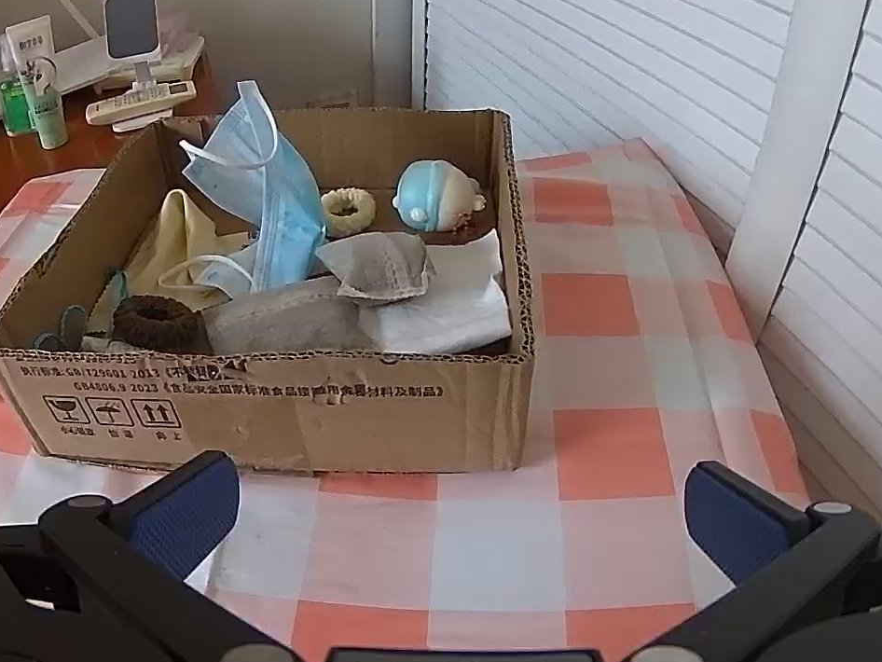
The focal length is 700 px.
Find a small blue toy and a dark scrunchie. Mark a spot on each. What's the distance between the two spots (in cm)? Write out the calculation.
Small blue toy: pixel (433, 196), depth ≈ 41.9 cm
Dark scrunchie: pixel (158, 322), depth ≈ 33.8 cm
Offset across the image ≈ 15.9 cm
Depth offset = 41.9 - 33.8 = 8.1 cm
Total distance = √(offset across the image² + depth offset²) = √(15.9² + 8.1²) = 17.8 cm
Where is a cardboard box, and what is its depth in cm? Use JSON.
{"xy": [265, 408], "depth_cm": 28.3}
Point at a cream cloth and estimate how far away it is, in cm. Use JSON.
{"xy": [181, 231], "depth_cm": 39.8}
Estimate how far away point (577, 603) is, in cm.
26.7
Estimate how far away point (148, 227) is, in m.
0.446
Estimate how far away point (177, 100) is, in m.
0.736
